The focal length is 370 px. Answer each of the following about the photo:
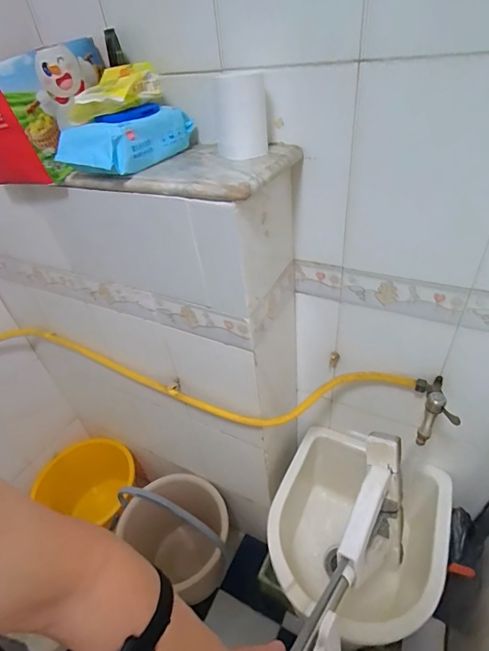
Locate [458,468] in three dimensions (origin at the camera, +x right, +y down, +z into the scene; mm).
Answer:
(479, 320, 824)

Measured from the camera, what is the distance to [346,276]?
66.0 cm

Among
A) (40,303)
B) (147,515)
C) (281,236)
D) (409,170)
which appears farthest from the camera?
(147,515)

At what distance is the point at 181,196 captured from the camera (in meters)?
0.48

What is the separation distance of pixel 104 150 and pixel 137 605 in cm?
50.2

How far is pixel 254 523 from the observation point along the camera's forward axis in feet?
3.95

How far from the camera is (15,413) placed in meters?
1.11

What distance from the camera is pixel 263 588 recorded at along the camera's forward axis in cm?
99.5

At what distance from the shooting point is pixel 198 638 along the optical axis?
35.7 centimetres

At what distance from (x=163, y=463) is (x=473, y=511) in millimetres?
896

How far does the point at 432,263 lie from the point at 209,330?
37.2 centimetres

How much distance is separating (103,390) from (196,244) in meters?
0.84

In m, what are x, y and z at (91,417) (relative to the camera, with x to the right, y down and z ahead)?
(-0.522, 0.312, 1.253)

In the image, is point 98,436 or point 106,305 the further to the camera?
point 98,436

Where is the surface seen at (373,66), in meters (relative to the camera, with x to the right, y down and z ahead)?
(0.161, -0.325, 0.460)

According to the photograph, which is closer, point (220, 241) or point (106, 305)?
point (220, 241)

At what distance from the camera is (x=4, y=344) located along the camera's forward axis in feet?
3.34

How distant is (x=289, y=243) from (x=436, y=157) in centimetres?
24.7

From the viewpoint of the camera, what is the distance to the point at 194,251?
0.55 meters

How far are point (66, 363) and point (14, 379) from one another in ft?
0.47

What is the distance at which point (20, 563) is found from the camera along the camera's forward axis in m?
0.23

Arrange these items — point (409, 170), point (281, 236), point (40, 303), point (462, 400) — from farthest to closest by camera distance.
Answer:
point (40, 303) → point (462, 400) → point (281, 236) → point (409, 170)
